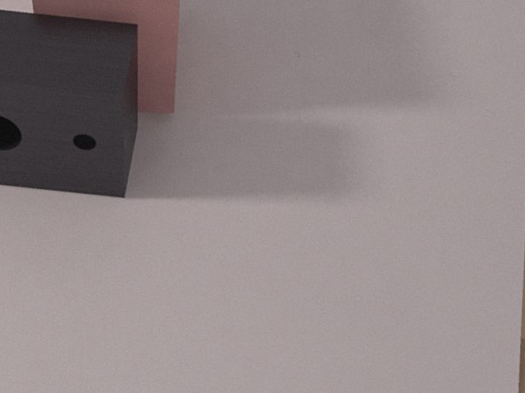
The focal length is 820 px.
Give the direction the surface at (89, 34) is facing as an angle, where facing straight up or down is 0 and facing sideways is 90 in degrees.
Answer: around 0°
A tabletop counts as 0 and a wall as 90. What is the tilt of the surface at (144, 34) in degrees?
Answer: around 90°
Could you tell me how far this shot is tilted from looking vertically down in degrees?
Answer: around 40°
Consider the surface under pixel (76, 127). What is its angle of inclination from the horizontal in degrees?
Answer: around 90°
